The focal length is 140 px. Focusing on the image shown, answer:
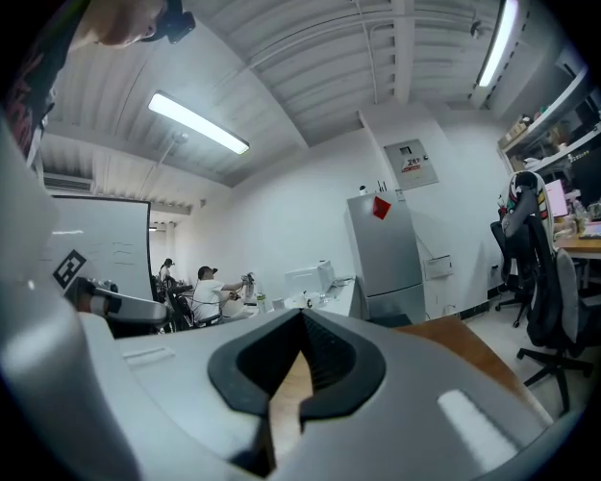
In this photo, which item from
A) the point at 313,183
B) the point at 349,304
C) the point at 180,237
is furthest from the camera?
the point at 180,237

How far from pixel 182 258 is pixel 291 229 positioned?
3.809m

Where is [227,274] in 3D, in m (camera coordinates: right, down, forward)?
(-1.476, 0.690, 2.721)

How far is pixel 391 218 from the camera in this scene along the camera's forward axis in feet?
3.632

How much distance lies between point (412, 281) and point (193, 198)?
4.411 m

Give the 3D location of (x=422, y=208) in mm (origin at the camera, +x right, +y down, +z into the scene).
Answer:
(1320, -349, 1282)

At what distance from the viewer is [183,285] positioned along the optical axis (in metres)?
3.530

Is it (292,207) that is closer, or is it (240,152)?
(240,152)

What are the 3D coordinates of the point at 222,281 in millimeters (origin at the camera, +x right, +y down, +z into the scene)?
(-1633, 858, 2784)

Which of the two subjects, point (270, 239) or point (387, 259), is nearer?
point (387, 259)

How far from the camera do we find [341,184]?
6.070ft

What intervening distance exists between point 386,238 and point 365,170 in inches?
43.07

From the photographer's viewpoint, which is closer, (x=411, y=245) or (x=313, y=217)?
(x=411, y=245)

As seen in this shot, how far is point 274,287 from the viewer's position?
7.378 ft

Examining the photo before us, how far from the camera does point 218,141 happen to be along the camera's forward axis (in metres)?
1.343

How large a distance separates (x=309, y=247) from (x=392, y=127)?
77.47 inches

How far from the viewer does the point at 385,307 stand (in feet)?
3.517

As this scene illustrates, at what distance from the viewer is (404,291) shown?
104.3 centimetres

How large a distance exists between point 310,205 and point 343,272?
1.033m

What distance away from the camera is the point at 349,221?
133.4 centimetres

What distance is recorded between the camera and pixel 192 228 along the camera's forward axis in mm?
3414

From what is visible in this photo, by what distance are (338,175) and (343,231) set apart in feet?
2.574

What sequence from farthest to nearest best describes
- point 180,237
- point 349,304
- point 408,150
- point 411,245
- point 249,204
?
point 180,237
point 249,204
point 408,150
point 411,245
point 349,304
